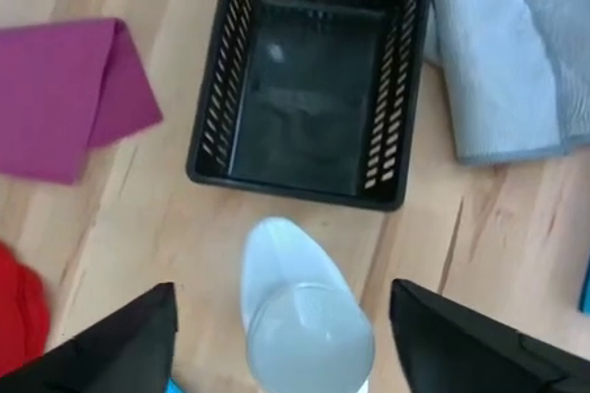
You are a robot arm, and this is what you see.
In a left-right mirrored copy of this photo, which side shows the magenta cloth at x=53, y=87, right or left?

right

Should a rope on the magenta cloth at x=53, y=87 be pulled leftwards to centre it in the frame?

no

